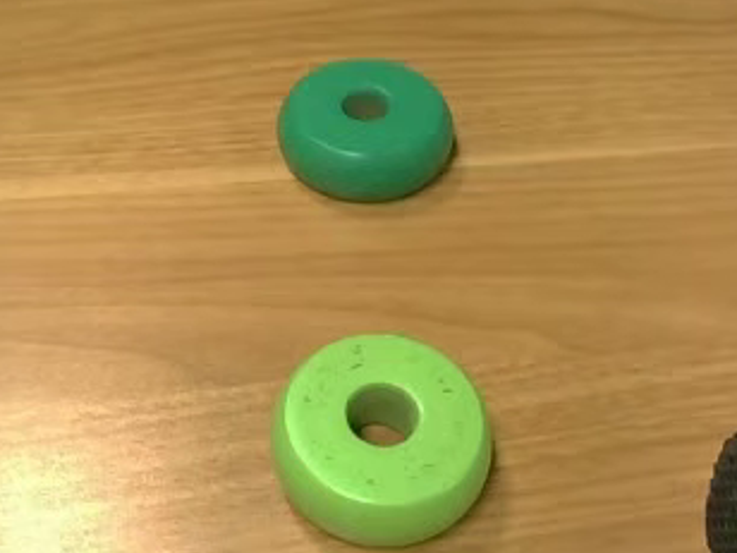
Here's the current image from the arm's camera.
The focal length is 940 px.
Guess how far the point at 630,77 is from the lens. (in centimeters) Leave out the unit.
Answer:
35
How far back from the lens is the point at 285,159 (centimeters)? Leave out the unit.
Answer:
31
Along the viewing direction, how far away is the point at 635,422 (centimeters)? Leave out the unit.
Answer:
25
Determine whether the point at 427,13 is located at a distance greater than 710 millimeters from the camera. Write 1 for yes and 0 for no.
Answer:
0
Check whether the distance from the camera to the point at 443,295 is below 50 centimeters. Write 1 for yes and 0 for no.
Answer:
1
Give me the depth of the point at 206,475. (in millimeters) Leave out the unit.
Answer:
237
